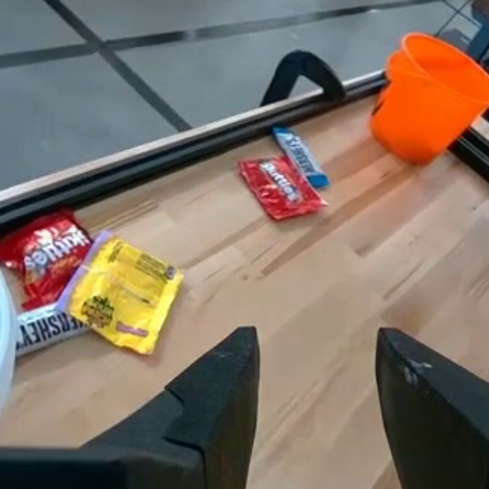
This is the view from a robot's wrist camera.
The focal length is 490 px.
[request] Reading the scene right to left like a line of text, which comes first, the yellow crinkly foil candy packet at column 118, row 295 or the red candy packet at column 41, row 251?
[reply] The yellow crinkly foil candy packet.
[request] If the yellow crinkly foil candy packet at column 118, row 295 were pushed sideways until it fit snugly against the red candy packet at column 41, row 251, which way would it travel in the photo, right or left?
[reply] Left.
